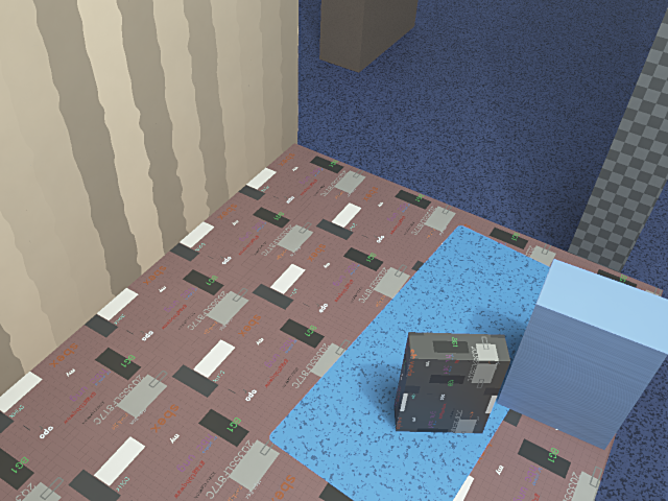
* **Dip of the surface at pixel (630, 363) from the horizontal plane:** 90 degrees
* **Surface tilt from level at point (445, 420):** 90 degrees
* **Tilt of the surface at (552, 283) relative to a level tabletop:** 0 degrees
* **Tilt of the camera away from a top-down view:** 46 degrees
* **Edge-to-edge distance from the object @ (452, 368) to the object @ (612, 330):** 29 millimetres
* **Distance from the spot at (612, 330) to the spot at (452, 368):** 182 millimetres
